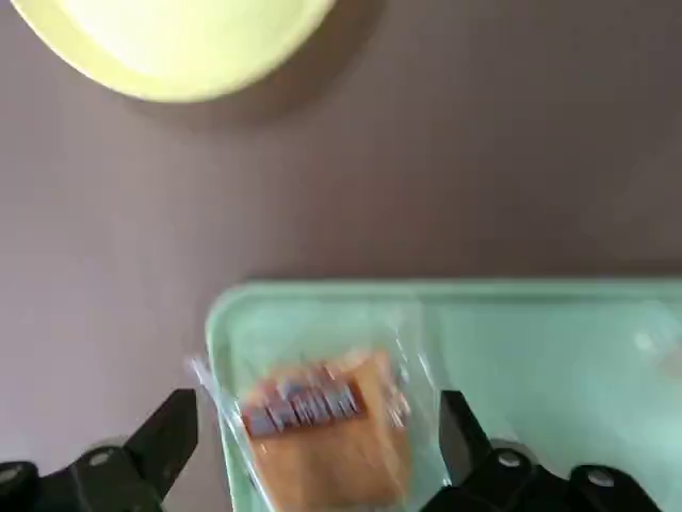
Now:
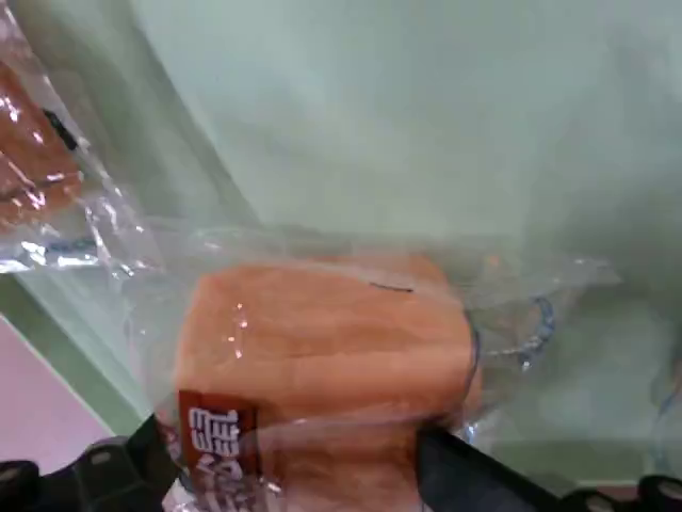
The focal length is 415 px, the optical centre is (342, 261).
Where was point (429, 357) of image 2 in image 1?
out of view
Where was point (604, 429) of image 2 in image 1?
out of view
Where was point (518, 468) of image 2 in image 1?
on the gripper
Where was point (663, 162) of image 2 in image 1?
out of view
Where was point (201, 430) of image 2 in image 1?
moved
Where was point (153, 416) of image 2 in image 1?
on the gripper
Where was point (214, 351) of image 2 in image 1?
out of view
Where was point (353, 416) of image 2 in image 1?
out of view
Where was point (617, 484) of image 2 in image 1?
on the gripper
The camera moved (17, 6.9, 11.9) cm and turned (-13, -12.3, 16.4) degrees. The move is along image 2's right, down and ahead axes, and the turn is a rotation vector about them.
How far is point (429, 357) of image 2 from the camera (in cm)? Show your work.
Match in image 1: out of view, so can't triangulate
Estimated depth ≈ 10.6 cm
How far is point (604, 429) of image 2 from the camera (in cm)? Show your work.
Match in image 1: out of view, so can't triangulate
Estimated depth ≈ 14.1 cm
